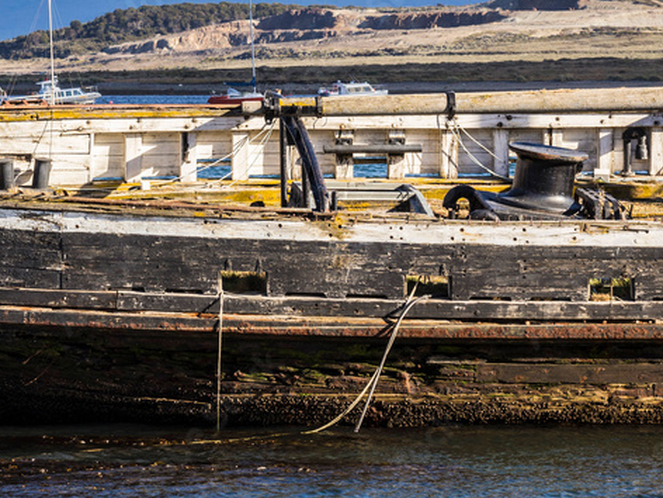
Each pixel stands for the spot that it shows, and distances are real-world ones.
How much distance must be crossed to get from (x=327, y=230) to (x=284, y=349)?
3.76 ft

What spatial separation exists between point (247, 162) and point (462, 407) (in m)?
5.46

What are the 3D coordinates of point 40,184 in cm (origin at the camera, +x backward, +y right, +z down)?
(-1520, -353, -77)

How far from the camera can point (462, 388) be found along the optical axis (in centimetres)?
1177

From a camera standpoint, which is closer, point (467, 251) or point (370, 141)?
point (467, 251)

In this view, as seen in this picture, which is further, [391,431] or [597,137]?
[597,137]

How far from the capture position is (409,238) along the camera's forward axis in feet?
36.9

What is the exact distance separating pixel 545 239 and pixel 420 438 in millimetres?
2210

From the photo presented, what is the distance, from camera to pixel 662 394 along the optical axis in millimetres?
11977

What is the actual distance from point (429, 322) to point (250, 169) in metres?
6.54

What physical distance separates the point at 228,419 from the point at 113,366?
1.25 m

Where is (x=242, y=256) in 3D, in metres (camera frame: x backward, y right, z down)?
(-11.07, -0.78, 0.07)

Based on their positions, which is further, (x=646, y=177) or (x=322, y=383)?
(x=646, y=177)

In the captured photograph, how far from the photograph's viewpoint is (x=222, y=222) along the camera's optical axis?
11.0 m

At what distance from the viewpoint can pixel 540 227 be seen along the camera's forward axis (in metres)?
11.5

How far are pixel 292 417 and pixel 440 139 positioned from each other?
19.2 ft

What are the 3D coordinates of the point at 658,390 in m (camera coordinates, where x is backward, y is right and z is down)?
(-11.94, 3.03, 1.31)

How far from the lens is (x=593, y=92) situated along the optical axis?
13612 millimetres

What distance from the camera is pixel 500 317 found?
11270 millimetres

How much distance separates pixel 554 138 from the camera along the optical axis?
16.6 metres

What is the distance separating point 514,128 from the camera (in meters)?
16.4
